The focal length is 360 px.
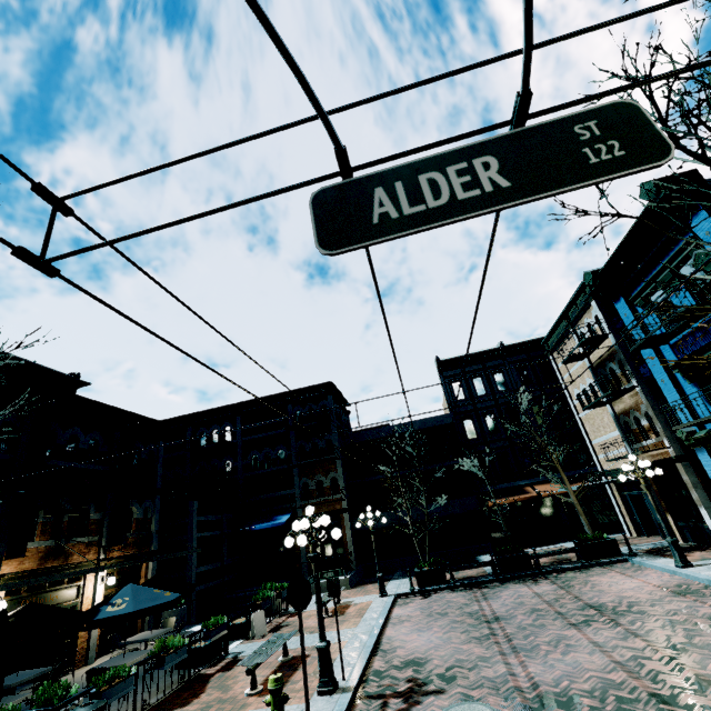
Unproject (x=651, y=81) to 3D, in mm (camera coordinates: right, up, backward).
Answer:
(1512, 1398, -1815)

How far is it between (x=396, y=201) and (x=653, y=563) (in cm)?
1736

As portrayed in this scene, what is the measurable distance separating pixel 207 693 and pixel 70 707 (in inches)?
120

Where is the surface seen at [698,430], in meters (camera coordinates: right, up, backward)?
(12.10, -2.65, -12.55)

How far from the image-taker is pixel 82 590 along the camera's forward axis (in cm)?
1373

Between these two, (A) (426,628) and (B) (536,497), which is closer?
(A) (426,628)

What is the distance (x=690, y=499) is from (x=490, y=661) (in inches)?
496

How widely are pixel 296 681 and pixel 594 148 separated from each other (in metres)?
11.4

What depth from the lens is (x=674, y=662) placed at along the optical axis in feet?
21.6

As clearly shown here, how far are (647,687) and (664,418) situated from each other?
12264 millimetres

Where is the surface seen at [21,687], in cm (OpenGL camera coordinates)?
(-1117, -1110, -1190)

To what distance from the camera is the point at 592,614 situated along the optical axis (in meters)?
9.57

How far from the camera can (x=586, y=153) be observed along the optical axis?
1.74 meters

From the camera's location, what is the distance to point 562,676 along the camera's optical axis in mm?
6824

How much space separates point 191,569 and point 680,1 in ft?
75.5

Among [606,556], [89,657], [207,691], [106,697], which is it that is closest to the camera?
[106,697]

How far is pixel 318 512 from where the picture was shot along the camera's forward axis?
2280 centimetres

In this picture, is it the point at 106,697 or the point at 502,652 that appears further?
the point at 502,652

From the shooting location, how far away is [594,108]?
6.02 ft

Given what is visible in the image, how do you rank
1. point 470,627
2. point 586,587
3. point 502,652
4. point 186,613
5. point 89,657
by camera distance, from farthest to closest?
point 186,613
point 89,657
point 586,587
point 470,627
point 502,652

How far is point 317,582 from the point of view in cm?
837

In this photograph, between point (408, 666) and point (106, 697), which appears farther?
point (408, 666)

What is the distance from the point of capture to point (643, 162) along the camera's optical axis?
1653 mm
